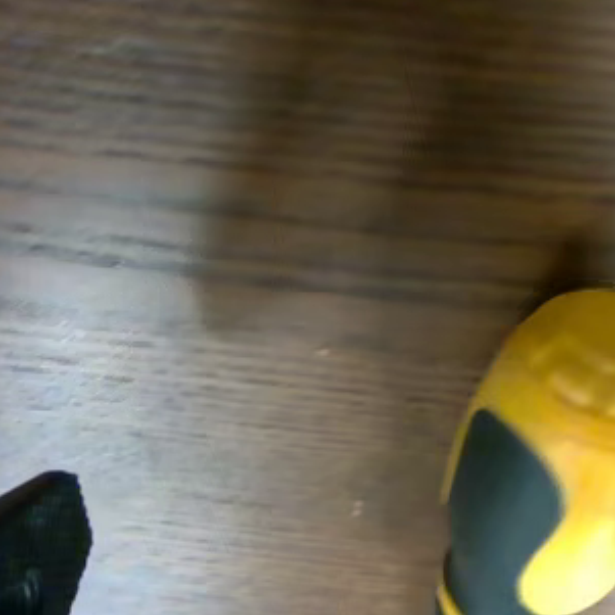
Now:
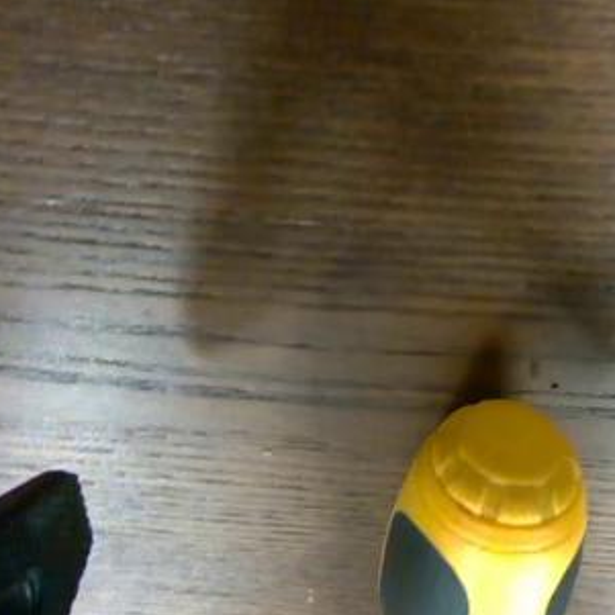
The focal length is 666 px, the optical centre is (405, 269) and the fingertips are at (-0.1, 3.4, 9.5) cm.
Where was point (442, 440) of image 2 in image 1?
[538, 329]
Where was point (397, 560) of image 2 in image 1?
[476, 461]
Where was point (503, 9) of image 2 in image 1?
out of view
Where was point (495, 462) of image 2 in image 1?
[605, 350]
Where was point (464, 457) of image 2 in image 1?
[567, 345]
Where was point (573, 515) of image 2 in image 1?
out of view
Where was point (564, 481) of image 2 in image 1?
out of view
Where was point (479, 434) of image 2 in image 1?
[583, 321]
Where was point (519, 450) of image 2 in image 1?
out of view
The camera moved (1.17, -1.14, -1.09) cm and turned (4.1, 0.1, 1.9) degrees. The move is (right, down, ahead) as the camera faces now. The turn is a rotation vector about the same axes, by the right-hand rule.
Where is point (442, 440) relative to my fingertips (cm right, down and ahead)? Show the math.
In image 1: (538, 329)
Lens distortion: small
With the camera's turn undone = (538, 329) rotated by (-4.1, -0.1, -1.9) degrees = (541, 373)
Parallax in x = 541 - 442 = 99 px
Pixels from centre = 541 - 405 = 136 px
Depth = (focal length * move right - pixels from centre * move ahead) / parallax = (666 * 1.17 - 136 * (-1.09)) / 99 = (779.22 - (-148.24)) / 99 = 927.46 / 99 = 9.4 cm
Right of the camera = (x - centre x) * depth / focal length = (442 - 405) * 9.4 / 666 = 0.5 cm
Down from the camera = (y - centre y) * depth / focal length = (440 - 269) * 9.4 / 666 = 2.4 cm
Offset = (right, down, depth) - fingertips = (0.5, 2.4, 9.4) - (-0.1, 3.4, 9.5) = (0.6, -1.0, -0.1) cm
Would closing now pinch that exact spot? yes
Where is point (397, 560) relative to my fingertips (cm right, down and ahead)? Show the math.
In image 1: (476, 461)
Lens distortion: small
With the camera's turn undone = (476, 461) rotated by (-4.1, -0.1, -1.9) degrees = (484, 511)
Parallax in x = 484 - 397 = 87 px
Pixels from centre = 484 - 405 = 79 px
Depth = (focal length * move right - pixels from centre * move ahead) / parallax = (666 * 1.17 - 79 * (-1.09)) / 87 = (779.22 - (-86.11)) / 87 = 865.33 / 87 = 9.9 cm
Right of the camera = (x - centre x) * depth / focal length = (397 - 405) * 9.9 / 666 = -0.1 cm
Down from the camera = (y - centre y) * depth / focal length = (560 - 269) * 9.9 / 666 = 4.3 cm
Offset = (right, down, depth) - fingertips = (-0.1, 4.3, 9.9) - (-0.1, 3.4, 9.5) = (0.0, 0.9, 0.4) cm
Would closing now pinch that exact spot? maybe
